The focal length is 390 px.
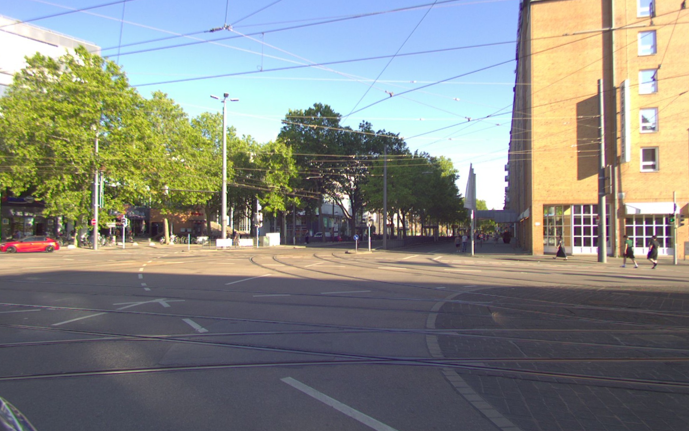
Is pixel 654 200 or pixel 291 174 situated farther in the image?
pixel 291 174

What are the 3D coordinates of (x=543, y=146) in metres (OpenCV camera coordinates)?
(15.17, -5.17, 31.13)

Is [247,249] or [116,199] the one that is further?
[116,199]

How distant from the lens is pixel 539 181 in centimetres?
3104

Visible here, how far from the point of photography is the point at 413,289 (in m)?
11.6

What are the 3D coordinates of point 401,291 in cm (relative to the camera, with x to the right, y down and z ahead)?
(157, 205, 1096)

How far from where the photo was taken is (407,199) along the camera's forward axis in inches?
1662

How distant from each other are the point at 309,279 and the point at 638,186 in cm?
2755

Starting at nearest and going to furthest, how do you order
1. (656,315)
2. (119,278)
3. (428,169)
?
(656,315)
(119,278)
(428,169)

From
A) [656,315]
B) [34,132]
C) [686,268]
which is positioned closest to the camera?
[656,315]

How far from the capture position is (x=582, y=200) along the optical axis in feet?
99.6

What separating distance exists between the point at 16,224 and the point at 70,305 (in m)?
63.9

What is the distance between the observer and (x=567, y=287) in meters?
12.3

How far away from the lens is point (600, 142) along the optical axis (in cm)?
3024

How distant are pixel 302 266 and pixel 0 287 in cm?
1143

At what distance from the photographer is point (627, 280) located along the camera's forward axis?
1482cm

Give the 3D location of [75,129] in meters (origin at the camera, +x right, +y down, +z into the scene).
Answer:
(-25.15, -7.77, 35.73)

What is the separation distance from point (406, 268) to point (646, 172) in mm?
22043

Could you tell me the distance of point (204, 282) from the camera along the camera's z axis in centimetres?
1236

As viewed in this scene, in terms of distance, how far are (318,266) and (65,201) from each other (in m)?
32.7

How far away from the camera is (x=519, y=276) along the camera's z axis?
15739mm

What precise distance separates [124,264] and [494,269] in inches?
722

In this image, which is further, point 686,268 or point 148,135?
point 148,135
